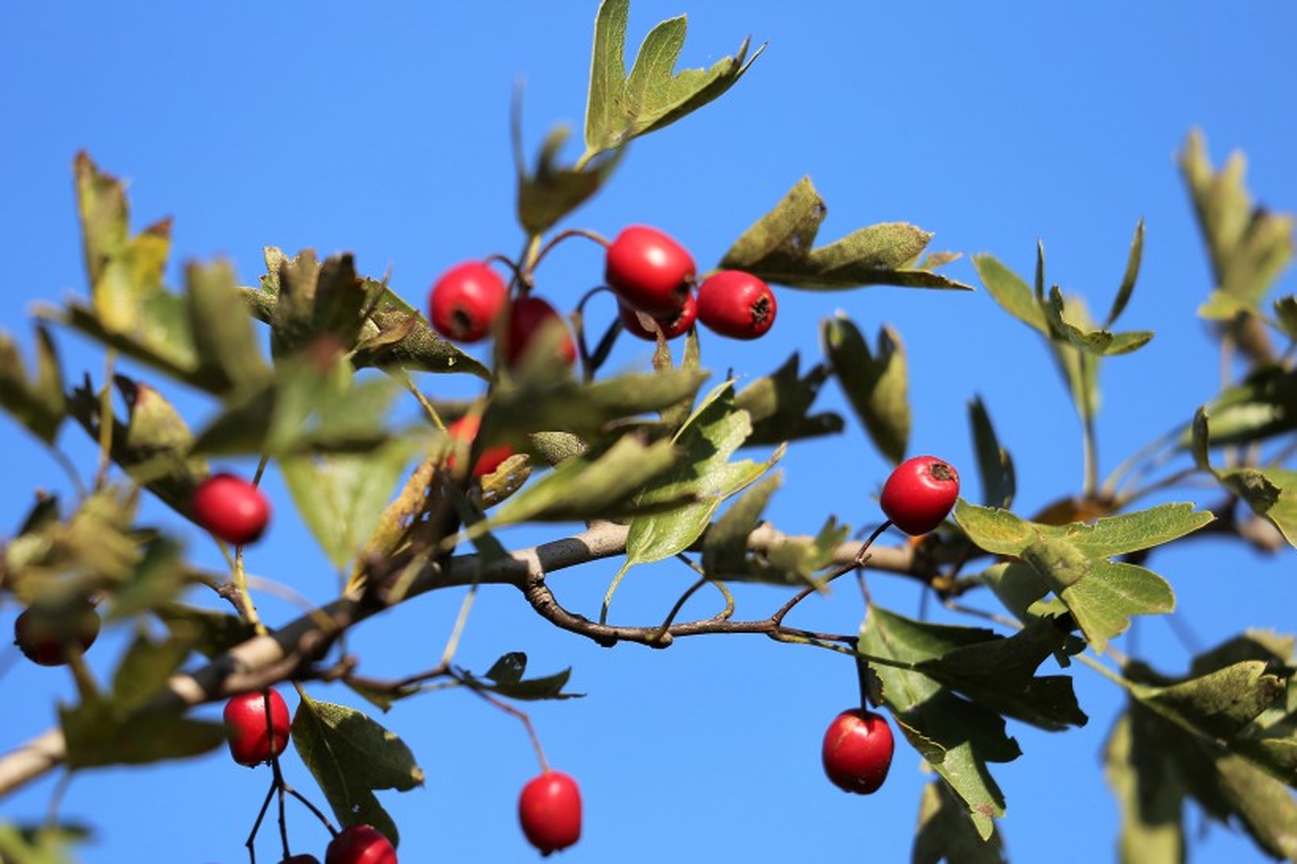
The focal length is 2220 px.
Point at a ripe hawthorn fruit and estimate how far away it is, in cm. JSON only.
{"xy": [649, 271], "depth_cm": 26.1}
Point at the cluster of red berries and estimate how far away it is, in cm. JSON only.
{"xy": [635, 288], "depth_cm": 26.2}
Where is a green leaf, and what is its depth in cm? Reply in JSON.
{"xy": [834, 260], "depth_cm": 29.6}
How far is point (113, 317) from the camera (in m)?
0.241
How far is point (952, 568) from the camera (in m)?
0.375
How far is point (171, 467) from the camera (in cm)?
24.9
